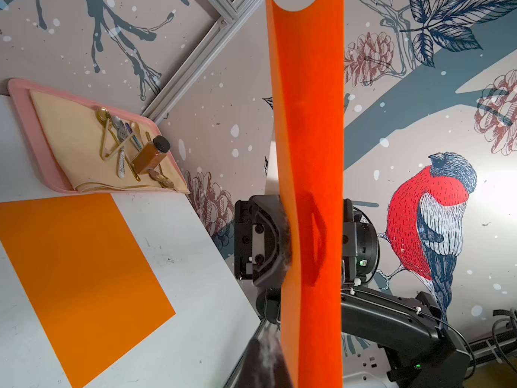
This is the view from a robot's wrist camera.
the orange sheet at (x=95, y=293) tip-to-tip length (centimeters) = 29.1
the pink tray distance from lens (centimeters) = 48.0
